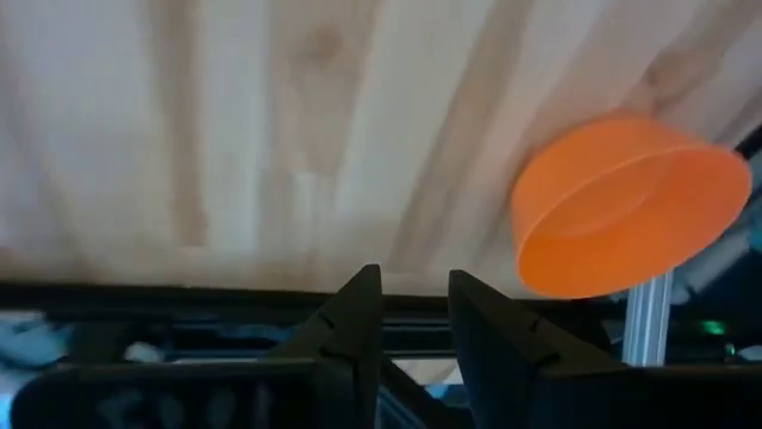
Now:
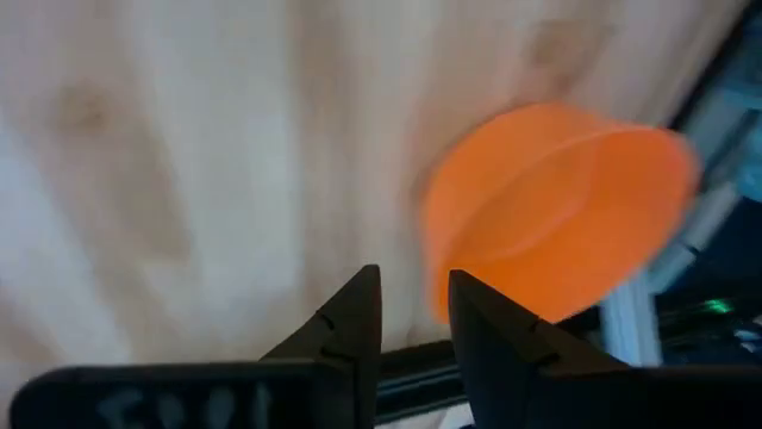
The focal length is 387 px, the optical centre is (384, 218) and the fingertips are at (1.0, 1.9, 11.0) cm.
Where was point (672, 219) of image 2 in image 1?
[718, 229]
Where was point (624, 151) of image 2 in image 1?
[697, 165]
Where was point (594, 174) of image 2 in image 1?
[663, 181]
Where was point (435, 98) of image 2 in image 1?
[564, 93]
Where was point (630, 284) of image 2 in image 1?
[656, 285]
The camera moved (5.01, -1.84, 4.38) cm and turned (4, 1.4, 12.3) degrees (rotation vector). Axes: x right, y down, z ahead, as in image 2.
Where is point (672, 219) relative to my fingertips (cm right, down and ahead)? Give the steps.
In image 1: (718, 229)
Lens distortion: small
With the camera's turn undone = (718, 229) rotated by (-4, -1.4, -12.3) degrees = (699, 186)
Parallax in y = 186 - 219 = -33 px
Pixels from centre = 186 - 218 = -32 px
Depth = (focal length · move down - pixels from centre · move ahead) / parallax = (387 · (-1.84) - (-32) · 4.38) / (-33) = (-712.08 - (-140.16)) / (-33) = -571.92 / (-33) = 17.3 cm
Right of the camera ≈ 13.1 cm
Down from the camera ≈ 0.1 cm
Offset = (right, down, depth) - fingertips = (13.1, 0.1, 17.3) - (1.0, 1.9, 11.0) = (12.1, -1.8, 6.3) cm
Would closing now pinch that exact spot? no
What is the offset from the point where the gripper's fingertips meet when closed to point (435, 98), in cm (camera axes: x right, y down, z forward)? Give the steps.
In image 1: (564, 93)
Lens distortion: small
With the camera's turn undone = (564, 93) rotated by (-4, -1.4, -12.3) degrees = (522, 90)
Parallax in x = 522 - 435 = 87 px
Pixels from centre = 522 - 384 = 138 px
Depth = (focal length · move right - pixels from centre · move ahead) / parallax = (387 · 5.01 - 138 · 4.38) / 87 = (1938.87 - 604.44) / 87 = 1334.43 / 87 = 15.3 cm
Right of the camera = (x - centre x) · depth / focal length = (435 - 384) · 15.3 / 387 = 2.0 cm
Down from the camera = (y - centre y) · depth / focal length = (98 - 218) · 15.3 / 387 = -4.7 cm
Offset = (right, down, depth) - fingertips = (2.0, -4.7, 15.3) - (1.0, 1.9, 11.0) = (1.0, -6.6, 4.3) cm
Would closing now pinch that exact spot? no
